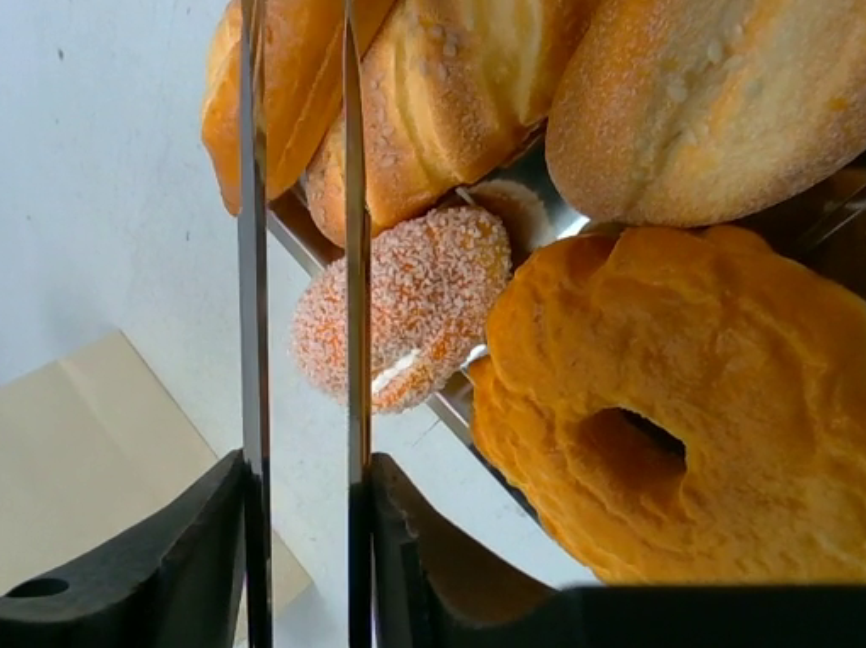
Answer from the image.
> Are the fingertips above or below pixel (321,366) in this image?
below
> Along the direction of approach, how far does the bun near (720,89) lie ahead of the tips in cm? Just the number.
4.6
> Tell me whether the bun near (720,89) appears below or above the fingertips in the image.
above
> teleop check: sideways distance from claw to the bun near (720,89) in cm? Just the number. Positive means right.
8.1
